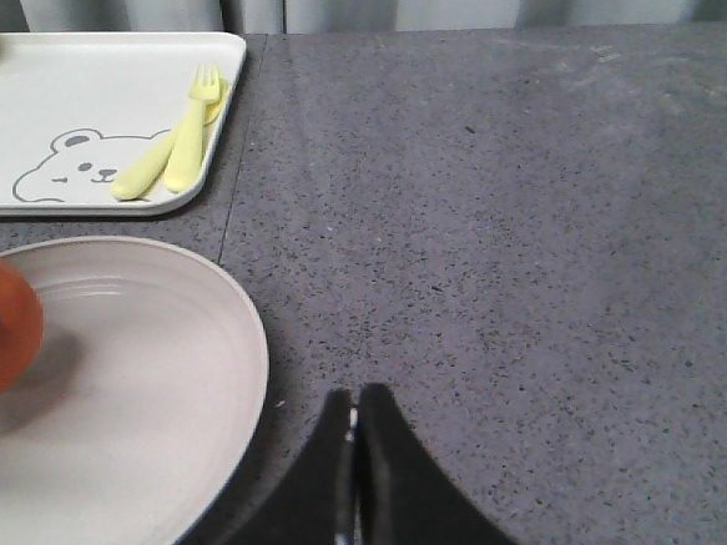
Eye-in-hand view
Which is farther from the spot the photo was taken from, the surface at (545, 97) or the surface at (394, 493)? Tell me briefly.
I'd go with the surface at (545, 97).

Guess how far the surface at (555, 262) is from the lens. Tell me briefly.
That's 354 mm.

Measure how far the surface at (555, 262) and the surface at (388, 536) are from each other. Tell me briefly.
Roughly 307 mm.

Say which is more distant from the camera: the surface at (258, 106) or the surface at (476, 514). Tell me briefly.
The surface at (258, 106), I'd say.

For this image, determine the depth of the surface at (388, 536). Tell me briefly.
Approximately 68 mm.

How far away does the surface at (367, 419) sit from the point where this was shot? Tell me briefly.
Maybe 98 mm.

